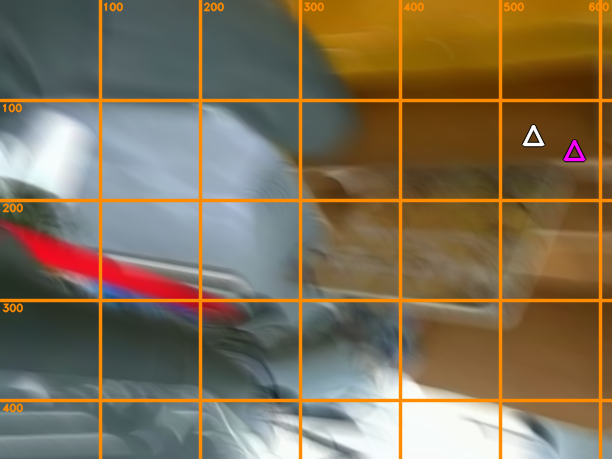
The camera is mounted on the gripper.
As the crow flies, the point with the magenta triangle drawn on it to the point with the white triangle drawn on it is 1.1 centimeters.
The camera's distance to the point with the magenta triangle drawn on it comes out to 11.5 centimeters.
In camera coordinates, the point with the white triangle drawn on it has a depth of 12.2 centimeters.
